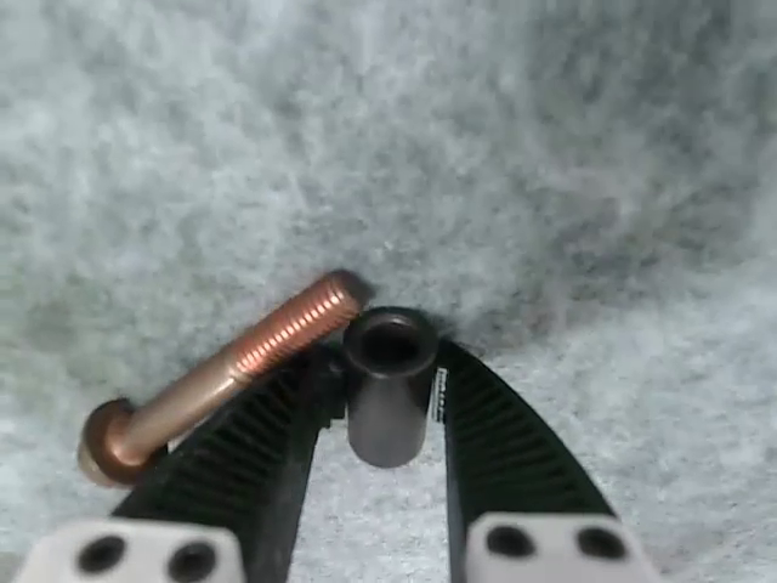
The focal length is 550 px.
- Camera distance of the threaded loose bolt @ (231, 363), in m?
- 0.110 m
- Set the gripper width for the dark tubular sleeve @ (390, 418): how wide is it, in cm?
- 1.5 cm
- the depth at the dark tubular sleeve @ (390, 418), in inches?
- 4.1 in
